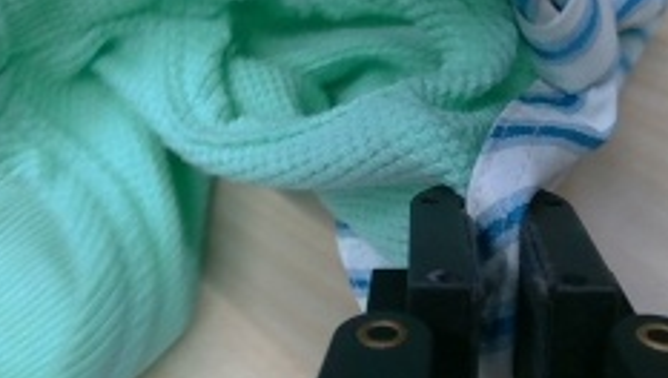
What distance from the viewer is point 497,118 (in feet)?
0.365

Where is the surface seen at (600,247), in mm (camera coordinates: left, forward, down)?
(-64, 143, 14)

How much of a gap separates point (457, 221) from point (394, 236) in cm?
3.5

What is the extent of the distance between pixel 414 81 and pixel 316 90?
0.039m

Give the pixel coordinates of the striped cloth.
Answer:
(571, 21)

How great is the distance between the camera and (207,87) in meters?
0.141

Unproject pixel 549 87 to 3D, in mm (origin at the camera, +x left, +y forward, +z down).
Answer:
(-41, 114, -19)

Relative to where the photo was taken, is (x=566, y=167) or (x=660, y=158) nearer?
(x=566, y=167)

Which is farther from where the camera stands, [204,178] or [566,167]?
[204,178]

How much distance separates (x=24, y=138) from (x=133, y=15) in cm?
4.2

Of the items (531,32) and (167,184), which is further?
(167,184)

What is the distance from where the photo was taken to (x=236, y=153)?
0.126m

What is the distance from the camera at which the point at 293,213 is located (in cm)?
16.5

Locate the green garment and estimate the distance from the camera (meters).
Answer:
[75, 176], 0.152 meters

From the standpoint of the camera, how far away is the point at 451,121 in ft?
0.365

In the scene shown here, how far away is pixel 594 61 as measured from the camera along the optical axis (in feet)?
0.352

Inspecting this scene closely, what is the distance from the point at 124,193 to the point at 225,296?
34mm

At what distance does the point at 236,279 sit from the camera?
16.0 cm

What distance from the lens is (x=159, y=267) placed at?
0.499ft
